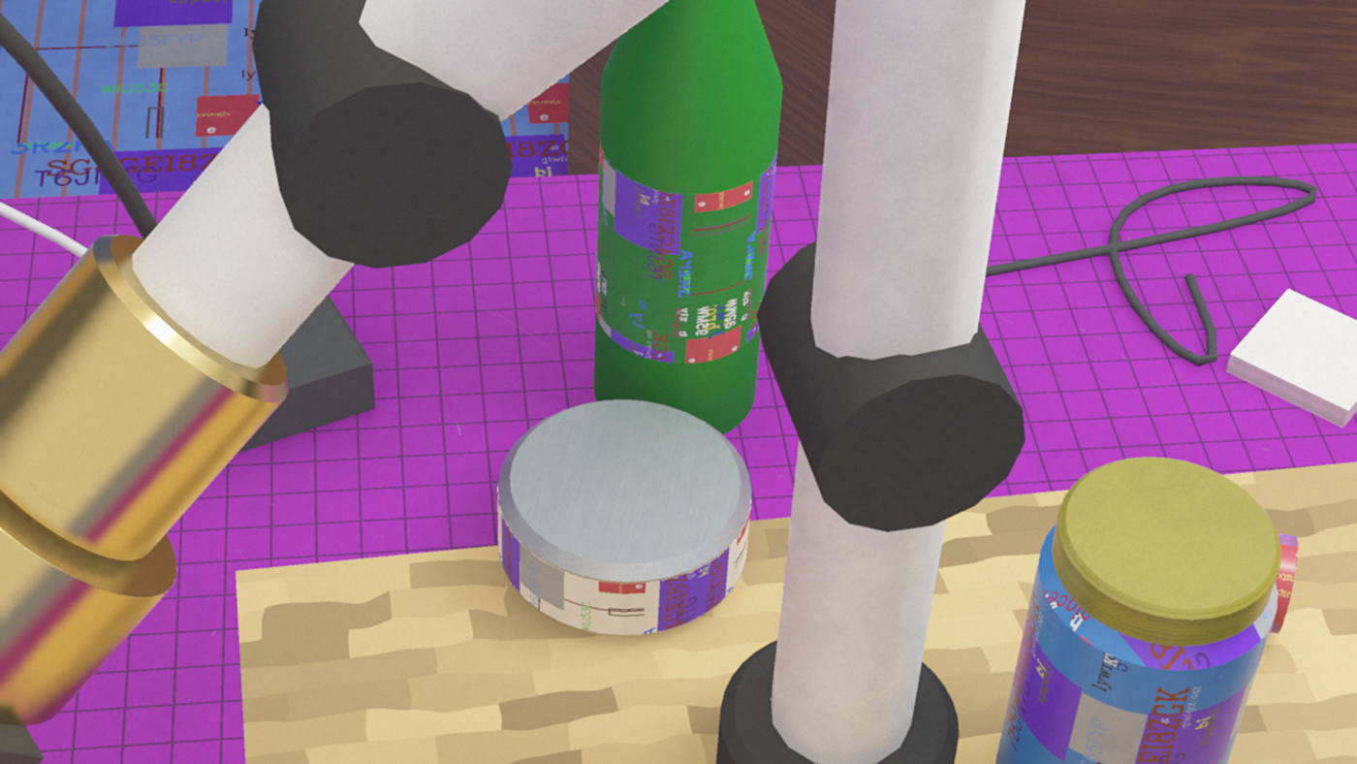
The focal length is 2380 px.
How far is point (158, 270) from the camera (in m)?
0.582
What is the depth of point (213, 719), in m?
0.756
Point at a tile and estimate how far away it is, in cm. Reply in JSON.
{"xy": [1303, 357], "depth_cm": 89.2}
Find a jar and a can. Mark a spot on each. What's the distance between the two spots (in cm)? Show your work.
Jar: pixel (1144, 620), depth ≈ 64.7 cm
Can: pixel (623, 518), depth ≈ 78.0 cm
Gap in the image plane ≈ 14.6 cm
Depth gap = 78.0 - 64.7 = 13.3 cm
Total distance = √(gap in the image plane² + depth gap²) = √(14.6² + 13.3²) = 19.7 cm
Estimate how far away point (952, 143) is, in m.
0.551
